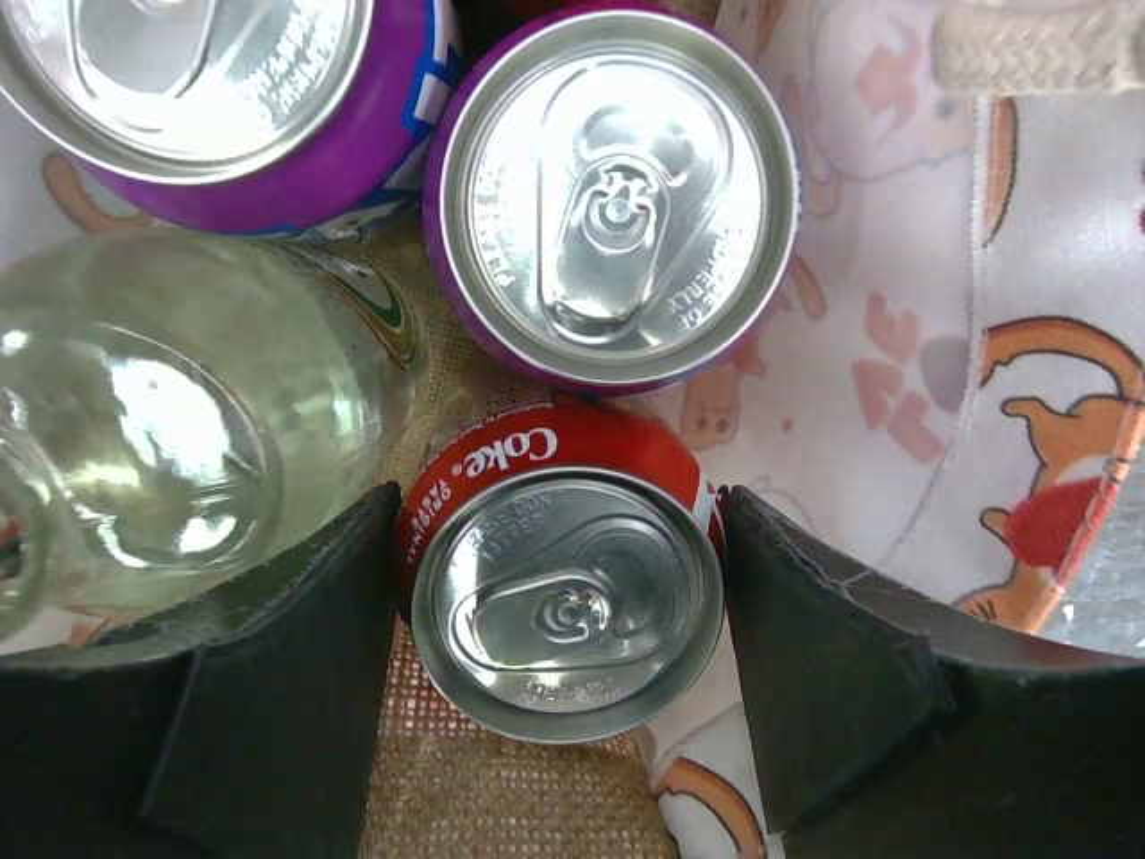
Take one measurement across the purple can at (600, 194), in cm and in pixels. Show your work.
Real size ~ 5.3 cm
Edge pixels: (440, 134), (785, 264)
Size in the image = sqrt((785 - 440)**2 + (264 - 134)**2) = 369 px
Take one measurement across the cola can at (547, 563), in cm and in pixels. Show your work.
Real size ~ 5.7 cm
Edge pixels: (398, 563), (720, 563)
Size in the image = 720 - 398 = 322 px
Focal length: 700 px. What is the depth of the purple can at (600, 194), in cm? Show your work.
Depth = focal length * real size / size in the image = 700 * 5.3 / 369 = 10.1 cm
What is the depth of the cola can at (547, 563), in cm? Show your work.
Depth = focal length * real size / size in the image = 700 * 5.7 / 322 = 12.4 cm
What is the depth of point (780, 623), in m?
0.10
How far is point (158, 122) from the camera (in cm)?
9.7
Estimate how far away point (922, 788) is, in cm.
6.6
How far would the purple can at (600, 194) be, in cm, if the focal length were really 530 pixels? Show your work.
Depth = focal length * real size / size in the image = 530 * 5.3 / 369 = 7.6 cm
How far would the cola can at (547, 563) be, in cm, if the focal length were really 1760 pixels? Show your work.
Depth = focal length * real size / size in the image = 1760 * 5.7 / 322 = 31.2 cm
